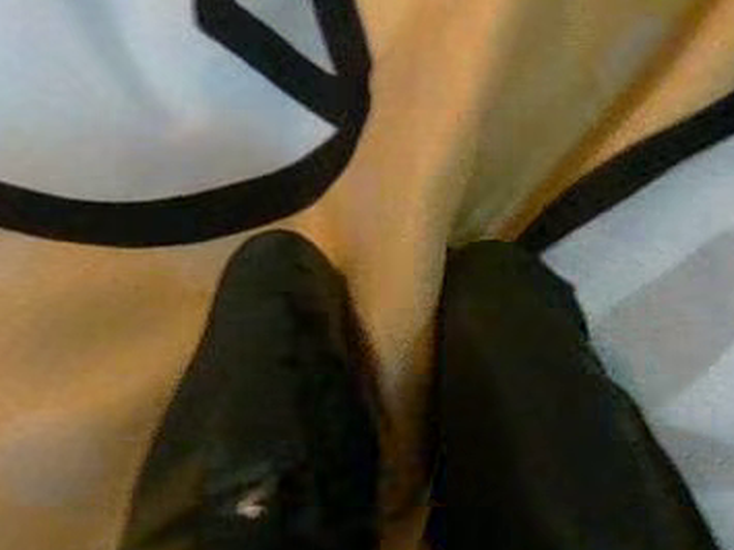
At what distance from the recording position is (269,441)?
0.06 meters

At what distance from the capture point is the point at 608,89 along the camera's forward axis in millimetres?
96

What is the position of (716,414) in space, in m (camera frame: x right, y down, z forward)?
(0.039, 0.015, 0.098)

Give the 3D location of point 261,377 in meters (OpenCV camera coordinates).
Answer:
(-0.009, 0.008, 0.068)

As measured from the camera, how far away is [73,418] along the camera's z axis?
0.299 feet

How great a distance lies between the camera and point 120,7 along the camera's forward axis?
101mm

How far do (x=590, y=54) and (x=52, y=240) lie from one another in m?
0.07

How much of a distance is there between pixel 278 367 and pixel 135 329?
0.03 metres

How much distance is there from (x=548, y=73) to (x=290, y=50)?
31 mm

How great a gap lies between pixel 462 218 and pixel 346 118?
2.0cm

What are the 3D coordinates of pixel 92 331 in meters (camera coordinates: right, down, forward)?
(-0.031, 0.006, 0.094)

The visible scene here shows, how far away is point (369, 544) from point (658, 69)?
6.2 cm

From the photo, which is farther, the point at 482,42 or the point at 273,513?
the point at 482,42

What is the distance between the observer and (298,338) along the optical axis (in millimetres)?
73

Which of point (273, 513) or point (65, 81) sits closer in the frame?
point (273, 513)

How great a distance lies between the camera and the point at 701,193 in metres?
0.10

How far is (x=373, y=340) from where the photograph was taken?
3.33 inches

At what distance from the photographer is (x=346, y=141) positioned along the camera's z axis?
100 mm

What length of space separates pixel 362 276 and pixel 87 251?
0.110 ft

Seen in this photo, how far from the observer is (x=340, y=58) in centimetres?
10.0

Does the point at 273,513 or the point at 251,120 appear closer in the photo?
the point at 273,513
